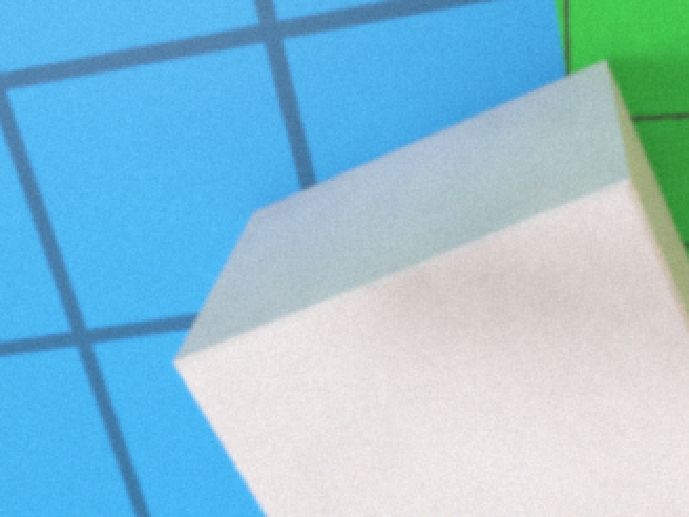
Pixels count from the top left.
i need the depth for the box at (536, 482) 17.1 cm
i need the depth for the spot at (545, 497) 17.2 cm
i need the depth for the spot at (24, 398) 24.6 cm
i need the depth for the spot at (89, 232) 23.0 cm
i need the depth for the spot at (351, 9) 20.7 cm
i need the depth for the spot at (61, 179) 22.6 cm
